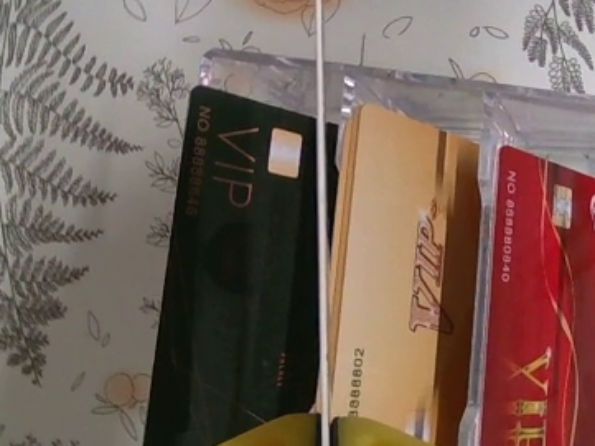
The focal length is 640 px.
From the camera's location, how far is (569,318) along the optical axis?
16.6 cm

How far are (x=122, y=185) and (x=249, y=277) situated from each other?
88mm

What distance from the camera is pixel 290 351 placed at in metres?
0.146

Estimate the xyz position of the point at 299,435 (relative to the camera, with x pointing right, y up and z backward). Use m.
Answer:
(0.000, -0.028, -0.084)

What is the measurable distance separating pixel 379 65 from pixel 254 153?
77mm

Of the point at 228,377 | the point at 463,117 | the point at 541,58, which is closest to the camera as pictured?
the point at 228,377

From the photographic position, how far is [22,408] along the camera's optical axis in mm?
209

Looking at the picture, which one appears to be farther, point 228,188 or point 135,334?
point 135,334

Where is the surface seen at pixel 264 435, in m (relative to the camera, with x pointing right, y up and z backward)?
(-0.004, -0.028, -0.084)

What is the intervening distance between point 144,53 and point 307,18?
0.188ft

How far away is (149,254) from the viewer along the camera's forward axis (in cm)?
21.0

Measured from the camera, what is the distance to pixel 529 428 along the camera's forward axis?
154mm

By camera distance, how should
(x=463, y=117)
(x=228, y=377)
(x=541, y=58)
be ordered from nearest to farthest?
1. (x=228, y=377)
2. (x=463, y=117)
3. (x=541, y=58)

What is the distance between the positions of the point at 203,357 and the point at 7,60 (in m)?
0.149

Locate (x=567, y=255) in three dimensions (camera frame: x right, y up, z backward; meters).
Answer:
(0.071, -0.009, -0.167)

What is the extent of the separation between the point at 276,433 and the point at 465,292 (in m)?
0.092

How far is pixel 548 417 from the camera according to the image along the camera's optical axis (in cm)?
15.9

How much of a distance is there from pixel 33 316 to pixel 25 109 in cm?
7.2

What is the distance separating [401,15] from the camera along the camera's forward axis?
0.209 meters

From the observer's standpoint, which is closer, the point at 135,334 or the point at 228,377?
the point at 228,377

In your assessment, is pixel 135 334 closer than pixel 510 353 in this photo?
No

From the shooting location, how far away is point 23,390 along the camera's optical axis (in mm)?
209

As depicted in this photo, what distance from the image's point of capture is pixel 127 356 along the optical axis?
206mm
